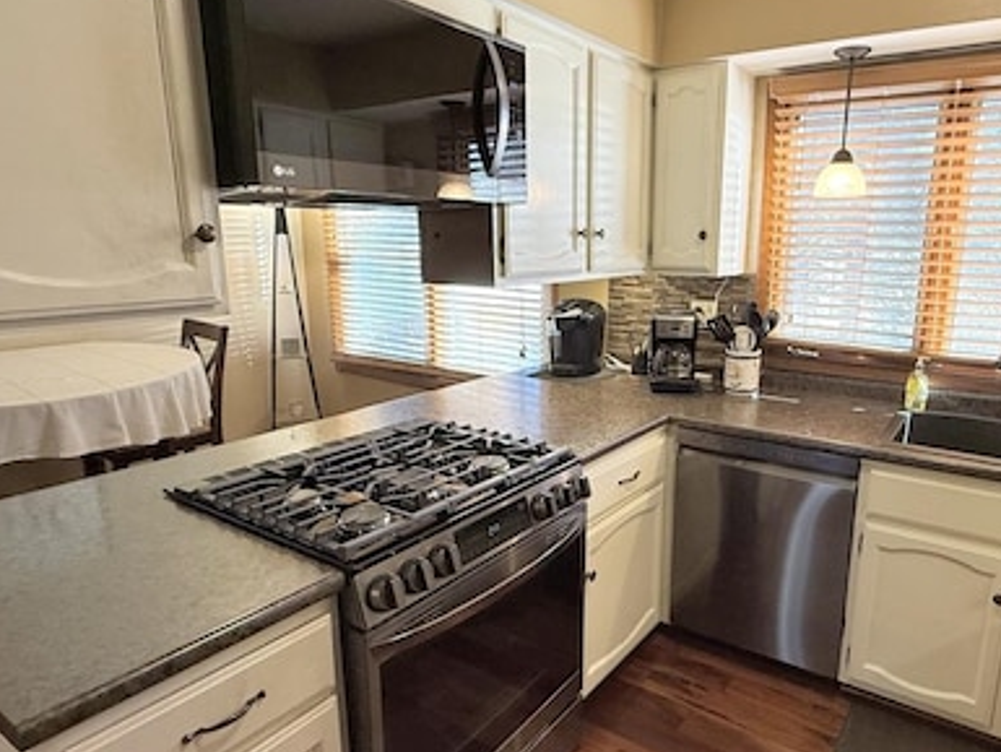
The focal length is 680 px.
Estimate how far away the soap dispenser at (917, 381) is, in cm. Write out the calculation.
Edge pixels: (919, 357), (916, 412)
Physical size ~ 18.4 cm
Size in pixels = sqrt((919 - 916)**2 + (412 - 357)**2) = 55 px
Depth = focal length * physical size / size in pixels = 680 * 18.4 / 55 = 227.5 cm
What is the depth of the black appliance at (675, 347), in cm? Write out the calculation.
Edge pixels: (673, 311), (672, 392)
Physical size ~ 29.4 cm
Size in pixels = sqrt((673 - 672)**2 + (392 - 311)**2) = 81 px
Depth = focal length * physical size / size in pixels = 680 * 29.4 / 81 = 246.8 cm
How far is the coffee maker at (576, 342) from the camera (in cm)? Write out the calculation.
Edge pixels: (576, 298), (576, 376)
Physical size ~ 30.4 cm
Size in pixels = 376 - 298 = 78 px
Depth = focal length * physical size / size in pixels = 680 * 30.4 / 78 = 265.0 cm
